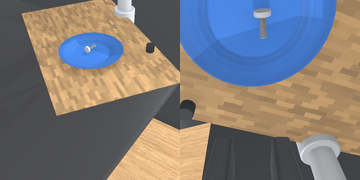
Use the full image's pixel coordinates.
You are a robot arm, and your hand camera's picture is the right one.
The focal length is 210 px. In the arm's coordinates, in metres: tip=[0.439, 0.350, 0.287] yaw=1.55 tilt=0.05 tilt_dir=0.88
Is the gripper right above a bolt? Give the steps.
Bolt: at (262, 20)
Where the gripper would land: (244, 23)
Offset right in the picture ~ 0.025 m
Offset up in the picture ~ 0.009 m
Picture right, in the arm's axes = (cos(yaw), sin(yaw)) = (cos(1.55), sin(1.55)) = (0.021, 1.000)
Picture up, in the arm's axes = (-sin(yaw), cos(yaw)) = (-1.000, 0.021)
Move = offset right * picture right + offset up * picture up = 0.025 * (0.021, 1.000) + 0.009 * (-1.000, 0.021) = (-0.008, 0.025) m
Goal = tip + move = (0.439, 0.350) + (-0.008, 0.025) = (0.431, 0.375) m
Distance to move = sqrt((-0.008)**2 + 0.025**2) = 0.026 m
Lined up (within 0.02 m)? 0.026 >= 0.02, so no
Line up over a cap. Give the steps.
Cap: at (186, 110)
Where the gripper would land: (244, 23)
Offset right in the picture ~ -0.108 m
Offset up in the picture ~ -0.143 m
Picture right, in the arm's axes = (cos(yaw), sin(yaw)) = (cos(1.55), sin(1.55)) = (0.021, 1.000)
Picture up, in the arm's axes = (-sin(yaw), cos(yaw)) = (-1.000, 0.021)
Move = offset right * picture right + offset up * picture up = -0.108 * (0.021, 1.000) + (-0.143) * (-1.000, 0.021) = (0.141, -0.111) m
Goal = tip + move = (0.439, 0.350) + (0.141, -0.111) = (0.580, 0.239) m
Distance to move = sqrt(0.141**2 + (-0.111)**2) = 0.179 m
Lined up to begin with (within 0.02 m)? 0.179 >= 0.02, so no
